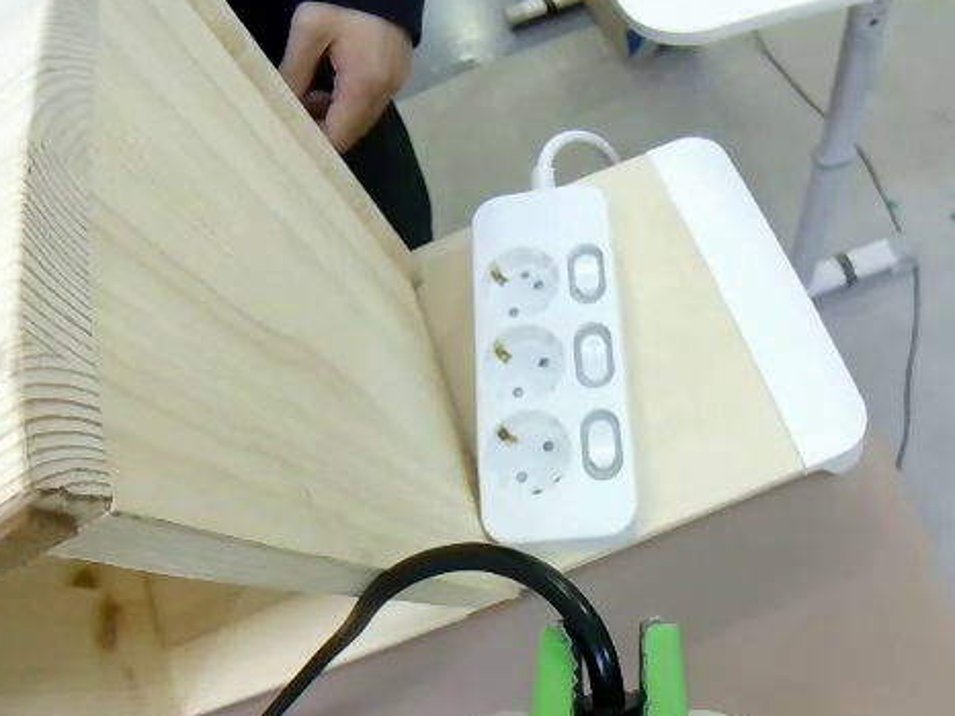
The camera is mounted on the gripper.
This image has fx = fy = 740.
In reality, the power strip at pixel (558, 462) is 70 millimetres wide.
